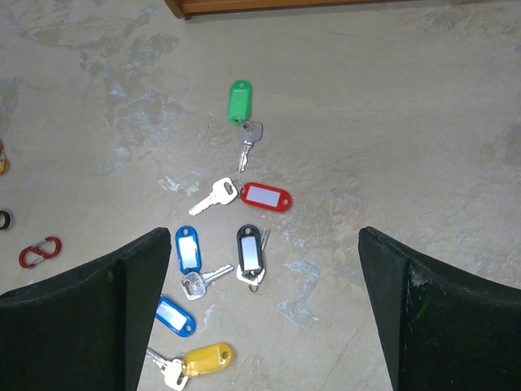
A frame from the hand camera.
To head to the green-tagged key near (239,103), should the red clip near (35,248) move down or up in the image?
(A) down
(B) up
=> B
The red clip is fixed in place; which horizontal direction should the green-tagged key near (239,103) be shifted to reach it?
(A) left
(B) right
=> A
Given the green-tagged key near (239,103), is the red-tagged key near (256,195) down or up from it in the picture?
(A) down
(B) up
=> A
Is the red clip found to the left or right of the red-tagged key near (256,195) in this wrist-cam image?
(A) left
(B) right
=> A
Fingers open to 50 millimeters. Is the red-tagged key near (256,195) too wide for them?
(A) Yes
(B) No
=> B
